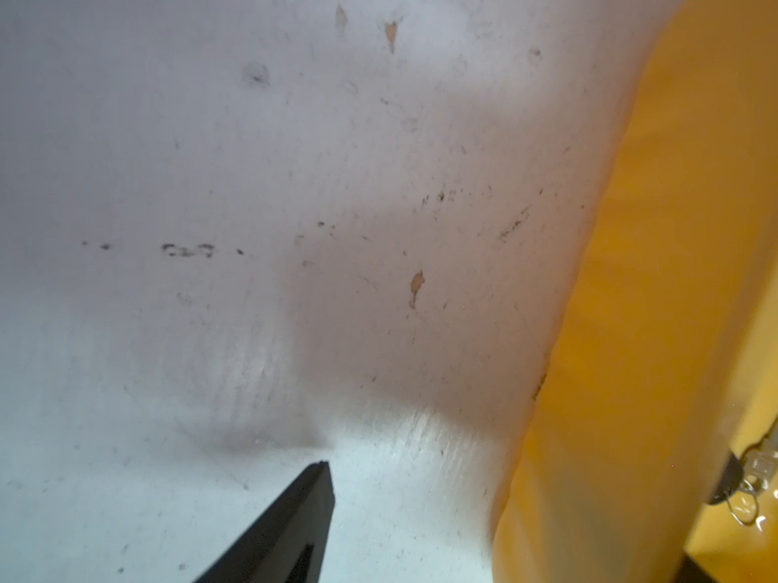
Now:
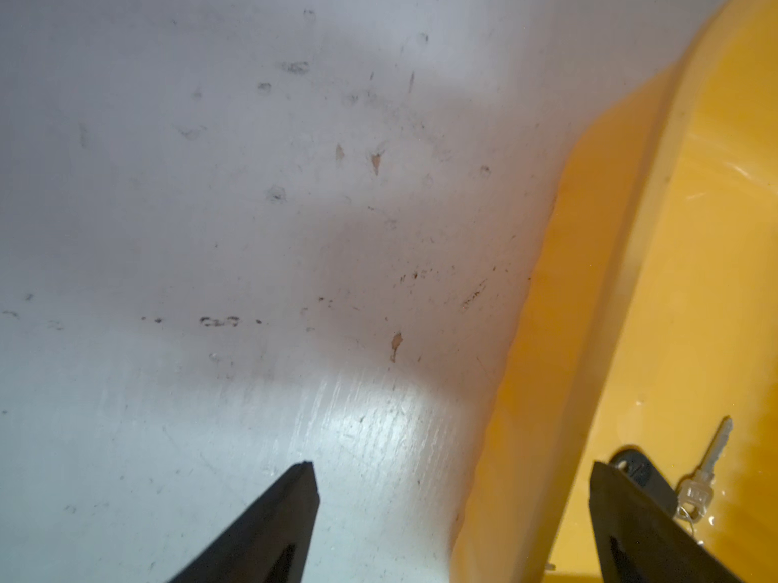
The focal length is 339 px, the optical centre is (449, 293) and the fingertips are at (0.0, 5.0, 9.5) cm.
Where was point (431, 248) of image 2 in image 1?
[461, 161]
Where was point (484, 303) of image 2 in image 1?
[526, 237]
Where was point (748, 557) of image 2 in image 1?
out of view
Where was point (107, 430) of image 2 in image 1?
[51, 388]
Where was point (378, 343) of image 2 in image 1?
[394, 284]
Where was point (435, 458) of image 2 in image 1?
[461, 425]
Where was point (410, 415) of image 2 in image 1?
[433, 373]
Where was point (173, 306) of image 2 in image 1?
[125, 230]
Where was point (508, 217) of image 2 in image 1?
[561, 123]
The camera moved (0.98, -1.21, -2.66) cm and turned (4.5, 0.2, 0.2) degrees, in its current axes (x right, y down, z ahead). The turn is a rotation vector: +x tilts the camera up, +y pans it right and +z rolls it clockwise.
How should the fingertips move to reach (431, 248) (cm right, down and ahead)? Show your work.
Same point in image 1: (461, 161)
Lens distortion: small
Corrected for the turn = (461, 161) rotated by (-4.5, -0.2, -0.2) degrees = (459, 191)
Disparity in y = 191 - 248 = -57 px
Pixels from centre = 191 - 293 = -102 px
Depth = (focal length * move down - pixels from centre * move ahead) / disparity = (339 * (-1.21) - (-102) * (-2.66)) / (-57) = (-410.19 - 271.32) / (-57) = -681.51 / (-57) = 12.0 cm
Right of the camera = (x - centre x) * depth / focal length = (431 - 449) * 12.0 / 339 = -0.6 cm
Down from the camera = (y - centre y) * depth / focal length = (248 - 293) * 12.0 / 339 = -1.6 cm
Offset = (right, down, depth) - fingertips = (-0.6, -1.6, 12.0) - (0.0, 5.0, 9.5) = (-0.6, -6.6, 2.5) cm
Between the fingers? no
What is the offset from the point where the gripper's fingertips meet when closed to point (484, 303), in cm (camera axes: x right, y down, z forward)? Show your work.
Same point in image 1: (526, 237)
Lens distortion: small
Corrected for the turn = (526, 237) rotated by (-4.5, -0.2, -0.2) degrees = (524, 264)
Disparity in x = 524 - 484 = 40 px
Pixels from centre = 524 - 449 = 75 px
Depth = (focal length * move right - pixels from centre * move ahead) / disparity = (339 * 0.98 - 75 * (-2.66)) / 40 = (332.22 - (-199.5)) / 40 = 531.72 / 40 = 13.3 cm
Right of the camera = (x - centre x) * depth / focal length = (484 - 449) * 13.3 / 339 = 1.4 cm
Down from the camera = (y - centre y) * depth / focal length = (303 - 293) * 13.3 / 339 = 0.4 cm
Offset = (right, down, depth) - fingertips = (1.4, 0.4, 13.3) - (0.0, 5.0, 9.5) = (1.4, -4.6, 3.8) cm
Between the fingers? no
